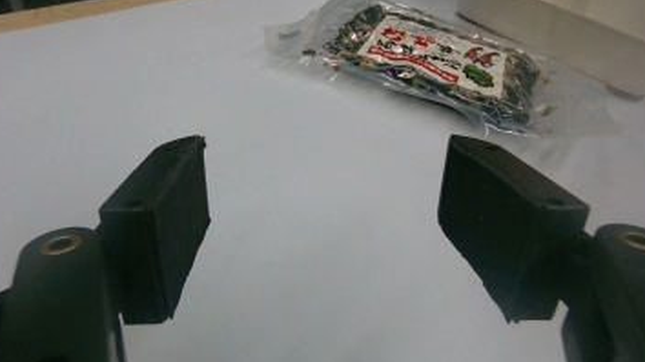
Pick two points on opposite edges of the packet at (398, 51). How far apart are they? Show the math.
True size: about 23.5 cm
Edge pixels: (306, 18), (562, 110)
Size in the image = sqrt((562 - 306)^2 + (110 - 18)^2) = 272 px
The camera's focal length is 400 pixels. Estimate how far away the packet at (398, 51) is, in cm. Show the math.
Distance = focal length * true size / size in the image = 400 * 23.5 / 272 = 34.6 cm
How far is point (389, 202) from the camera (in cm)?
23.8
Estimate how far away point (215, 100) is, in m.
0.284
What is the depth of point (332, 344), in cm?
17.3
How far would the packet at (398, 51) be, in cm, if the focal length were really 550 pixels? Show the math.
Distance = focal length * true size / size in the image = 550 * 23.5 / 272 = 47.5 cm
